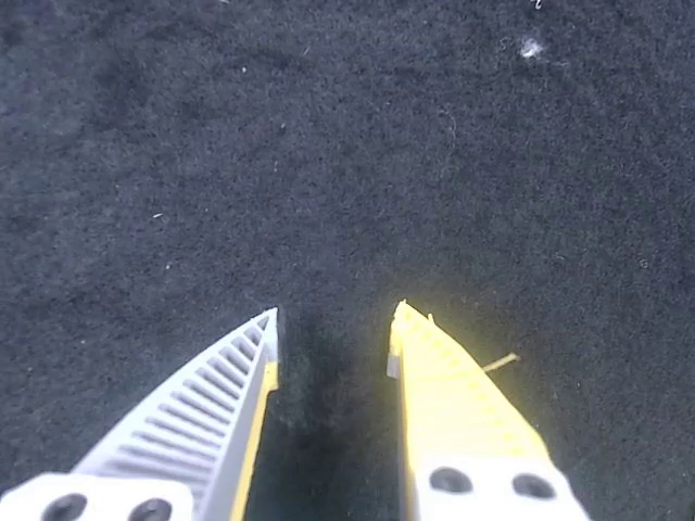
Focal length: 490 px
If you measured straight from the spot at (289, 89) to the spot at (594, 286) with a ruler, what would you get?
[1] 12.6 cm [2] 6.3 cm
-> [1]
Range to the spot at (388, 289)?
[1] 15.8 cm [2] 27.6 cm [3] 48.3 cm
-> [1]
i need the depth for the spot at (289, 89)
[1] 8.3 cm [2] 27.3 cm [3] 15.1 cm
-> [3]
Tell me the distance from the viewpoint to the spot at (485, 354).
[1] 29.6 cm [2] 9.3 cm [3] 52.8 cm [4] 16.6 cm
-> [4]
